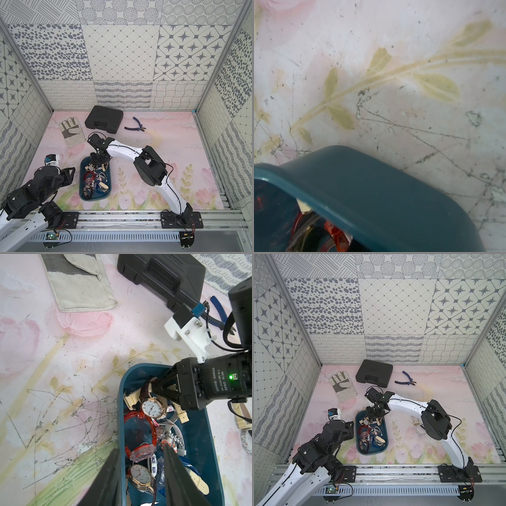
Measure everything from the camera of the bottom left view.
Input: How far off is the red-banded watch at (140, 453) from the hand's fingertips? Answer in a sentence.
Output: The fingertips are 12.9 cm from the red-banded watch at (140, 453).
